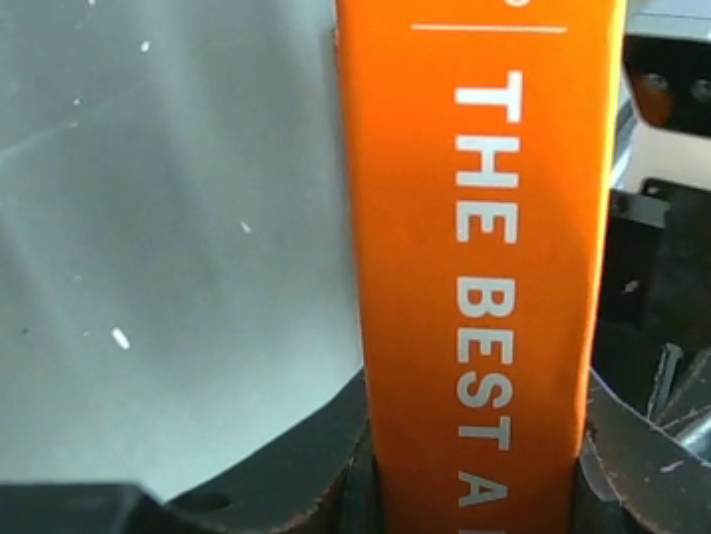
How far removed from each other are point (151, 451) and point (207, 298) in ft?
0.174

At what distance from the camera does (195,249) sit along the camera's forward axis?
27.1 cm

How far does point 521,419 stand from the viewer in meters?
0.086

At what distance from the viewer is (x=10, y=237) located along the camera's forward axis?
22.0 centimetres

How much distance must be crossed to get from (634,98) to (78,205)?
17.8 centimetres

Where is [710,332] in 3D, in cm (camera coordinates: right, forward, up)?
(10.8, 22.4, -2.0)

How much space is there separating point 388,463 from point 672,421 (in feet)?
0.415

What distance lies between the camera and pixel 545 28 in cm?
6.7

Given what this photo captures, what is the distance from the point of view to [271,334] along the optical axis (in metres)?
0.306

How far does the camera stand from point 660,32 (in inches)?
8.81

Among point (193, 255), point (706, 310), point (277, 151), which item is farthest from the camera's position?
point (277, 151)

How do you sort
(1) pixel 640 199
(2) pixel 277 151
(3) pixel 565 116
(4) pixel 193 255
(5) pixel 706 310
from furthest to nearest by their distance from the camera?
(2) pixel 277 151, (4) pixel 193 255, (1) pixel 640 199, (5) pixel 706 310, (3) pixel 565 116

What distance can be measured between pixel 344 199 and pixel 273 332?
66 millimetres

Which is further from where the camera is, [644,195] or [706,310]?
[644,195]

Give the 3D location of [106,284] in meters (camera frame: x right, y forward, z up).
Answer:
(-0.074, 0.245, -0.005)

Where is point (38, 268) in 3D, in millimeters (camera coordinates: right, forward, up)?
(-86, 227, 0)

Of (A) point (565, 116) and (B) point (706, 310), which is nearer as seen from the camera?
(A) point (565, 116)

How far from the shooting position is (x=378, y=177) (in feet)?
0.250

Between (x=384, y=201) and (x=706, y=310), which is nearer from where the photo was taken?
(x=384, y=201)

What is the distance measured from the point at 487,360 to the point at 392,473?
0.019 m

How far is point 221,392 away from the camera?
0.941ft

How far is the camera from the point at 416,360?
0.085 m
